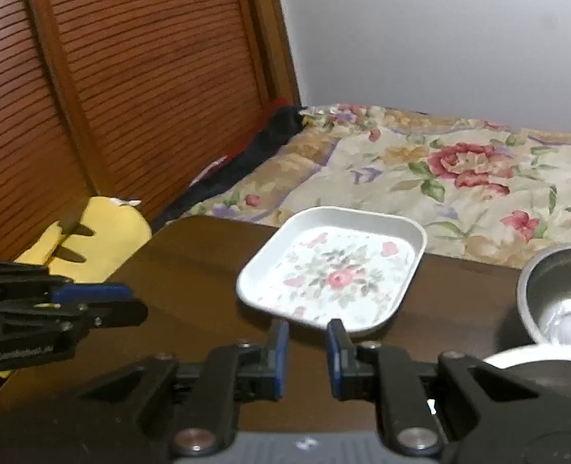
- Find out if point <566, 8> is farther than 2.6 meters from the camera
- no
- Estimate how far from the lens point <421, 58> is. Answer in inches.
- 72.1 inches
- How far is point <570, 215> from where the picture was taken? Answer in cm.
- 72.8 centimeters
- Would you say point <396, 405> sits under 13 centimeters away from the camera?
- yes
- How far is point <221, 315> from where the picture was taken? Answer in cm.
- 34.9 centimeters
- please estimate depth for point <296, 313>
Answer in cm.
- 32.4 centimeters
